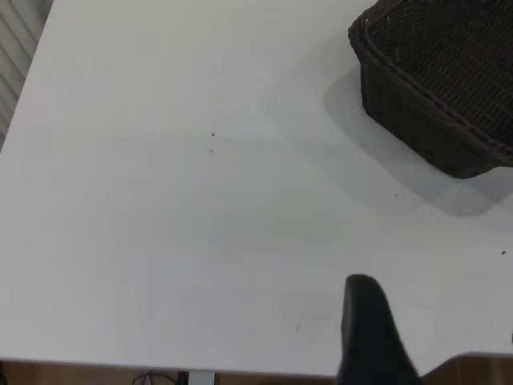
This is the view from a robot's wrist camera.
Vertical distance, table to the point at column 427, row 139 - 4.2 centimeters
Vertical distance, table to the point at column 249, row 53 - 0.0 centimeters
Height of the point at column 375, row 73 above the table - 9.4 centimeters
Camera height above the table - 42.4 centimeters
